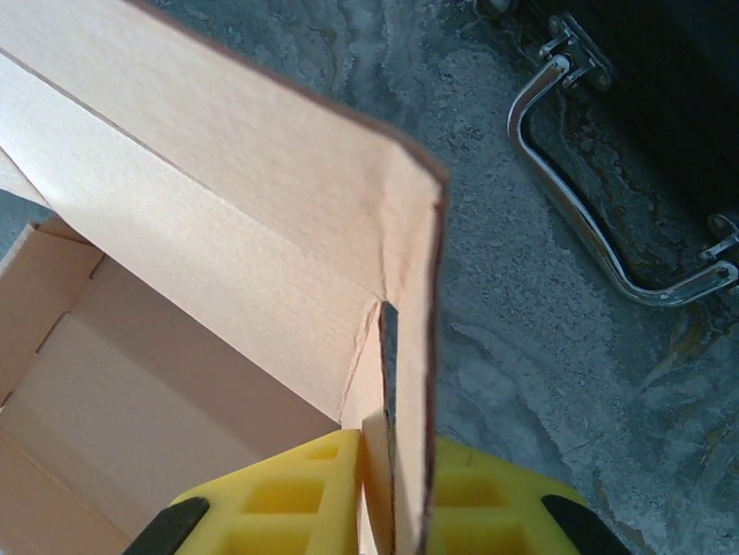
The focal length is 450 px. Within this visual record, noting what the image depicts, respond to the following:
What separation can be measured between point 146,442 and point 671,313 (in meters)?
0.23

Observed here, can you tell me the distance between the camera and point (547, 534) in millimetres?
56

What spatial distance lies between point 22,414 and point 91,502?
0.172 ft

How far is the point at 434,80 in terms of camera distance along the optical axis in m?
0.21

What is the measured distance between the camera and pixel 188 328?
20.4 centimetres

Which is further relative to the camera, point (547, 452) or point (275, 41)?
point (275, 41)

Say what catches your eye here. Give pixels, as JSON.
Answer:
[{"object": "paper box", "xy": [232, 231]}]

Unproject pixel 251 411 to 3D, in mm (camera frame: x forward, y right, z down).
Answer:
(195, -52, 58)

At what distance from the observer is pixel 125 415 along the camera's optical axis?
0.20 metres

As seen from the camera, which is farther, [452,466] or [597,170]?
[597,170]

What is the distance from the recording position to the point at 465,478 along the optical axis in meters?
0.07

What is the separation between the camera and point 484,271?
194mm

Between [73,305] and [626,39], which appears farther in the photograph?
[73,305]

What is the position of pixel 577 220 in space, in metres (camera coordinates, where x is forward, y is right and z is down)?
(0.182, 0.084, -0.023)

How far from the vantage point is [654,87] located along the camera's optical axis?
0.494 feet

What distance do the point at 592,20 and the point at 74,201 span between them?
0.20 meters

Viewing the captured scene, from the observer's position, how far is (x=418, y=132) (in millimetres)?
204
